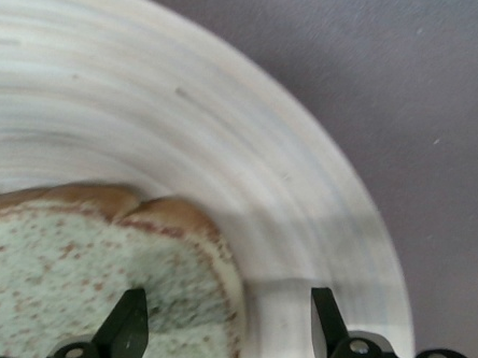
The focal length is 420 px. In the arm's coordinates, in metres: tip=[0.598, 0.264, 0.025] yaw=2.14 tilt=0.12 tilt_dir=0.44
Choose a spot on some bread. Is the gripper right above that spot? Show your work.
Bread: pixel (17, 273)
Spot straight below the gripper: (228, 305)
Offset right in the image ≈ -0.078 m
Offset up in the image ≈ 0.018 m
Image right, in the arm's axes = (cos(yaw), sin(yaw)) = (cos(2.14), sin(2.14)) = (-0.539, 0.842)
Image up, in the arm's axes = (-sin(yaw), cos(yaw)) = (-0.842, -0.539)
Move = offset right × image right + offset up × image up = -0.078 × (-0.539, 0.842) + 0.018 × (-0.842, -0.539) = (0.027, -0.075) m
New position = tip + move = (0.598, 0.264) + (0.027, -0.075) = (0.625, 0.189) m
Distance to move = √(0.027² + (-0.075)²) = 0.080 m
Lined up (within 0.02 m)? 0.080 ≥ 0.02, so no
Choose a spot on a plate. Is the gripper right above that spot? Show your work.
Plate: pixel (53, 77)
Spot straight below the gripper: (228, 305)
Offset right in the image ≈ -0.056 m
Offset up in the image ≈ 0.089 m
Image right, in the arm's axes = (cos(yaw), sin(yaw)) = (cos(2.14), sin(2.14)) = (-0.539, 0.842)
Image up, in the arm's axes = (-sin(yaw), cos(yaw)) = (-0.842, -0.539)
Move = offset right × image right + offset up × image up = -0.056 × (-0.539, 0.842) + 0.089 × (-0.842, -0.539) = (-0.045, -0.095) m
New position = tip + move = (0.598, 0.264) + (-0.045, -0.095) = (0.553, 0.169) m
Distance to move = √((-0.045)² + (-0.095)²) = 0.105 m
Lined up (within 0.02 m)? 0.105 ≥ 0.02, so no
